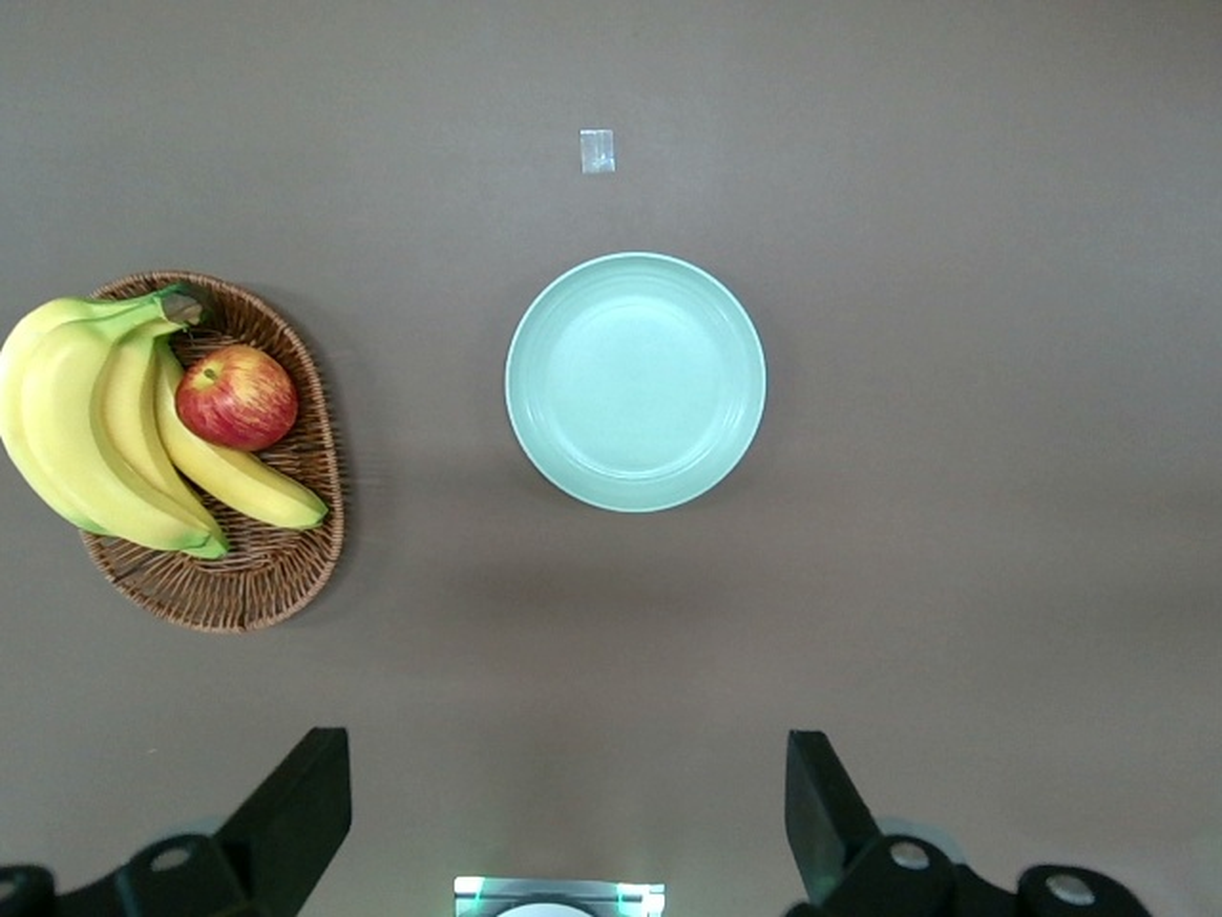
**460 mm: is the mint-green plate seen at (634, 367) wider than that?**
no

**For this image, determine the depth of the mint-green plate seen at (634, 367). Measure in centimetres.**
approx. 57.9 cm

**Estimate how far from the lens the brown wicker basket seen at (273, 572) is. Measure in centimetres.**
approx. 60.3 cm

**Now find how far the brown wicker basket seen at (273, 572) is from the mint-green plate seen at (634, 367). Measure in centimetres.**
approx. 33.8 cm

